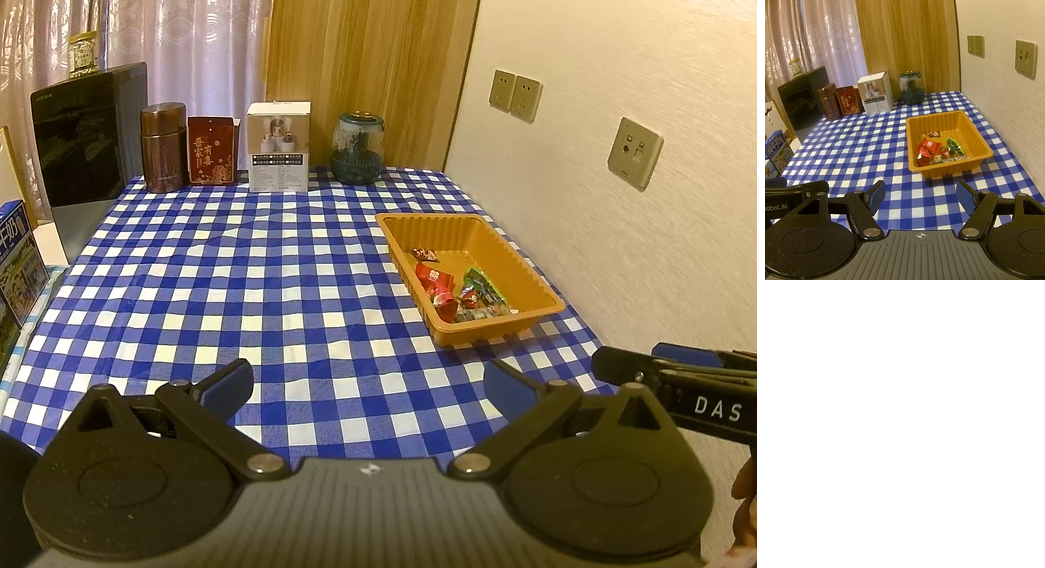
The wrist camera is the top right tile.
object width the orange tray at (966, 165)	21.7 centimeters
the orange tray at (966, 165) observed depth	42.1 centimeters
